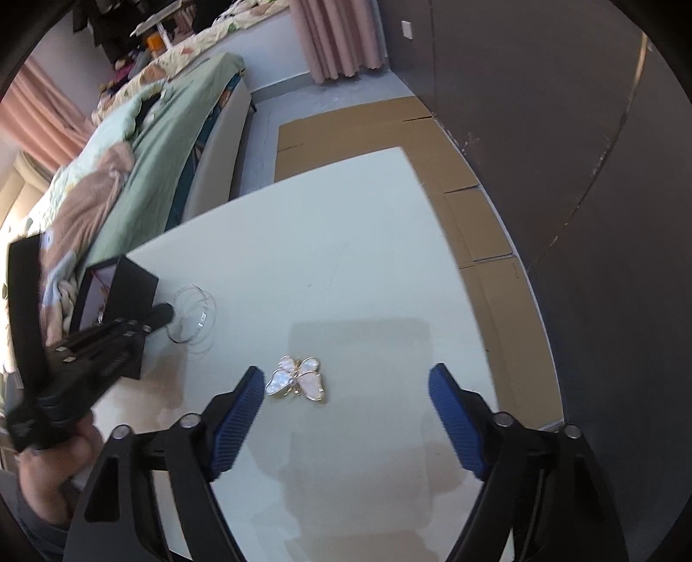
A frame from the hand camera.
The spot at x=246, y=112 farther than the spot at x=164, y=314 by?
869 millimeters
The spot at x=242, y=96 farther than the spot at x=132, y=397 by?
823 millimeters
The spot at x=346, y=155 farther than the spot at x=257, y=508 by?
750 millimeters
Please estimate how far the spot at x=164, y=314 lies from the spot at x=242, y=96.
1399 millimeters
how far away is the spot at x=246, y=112 from the spot at x=132, y=397
1393 millimeters
Depth to the spot at x=351, y=193, please.
222 millimeters
Tell me how far it is between the spot at x=257, y=508 and the spot at x=351, y=193.
268 millimeters
